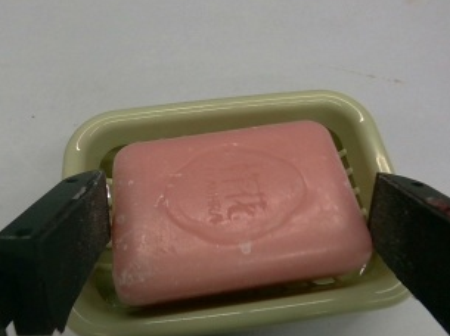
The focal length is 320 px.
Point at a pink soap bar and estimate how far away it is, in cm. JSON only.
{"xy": [238, 218], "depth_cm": 9.7}
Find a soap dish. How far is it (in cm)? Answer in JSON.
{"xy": [109, 322], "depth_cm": 9.6}
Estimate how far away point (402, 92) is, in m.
0.171
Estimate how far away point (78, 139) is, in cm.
12.3
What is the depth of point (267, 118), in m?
0.132
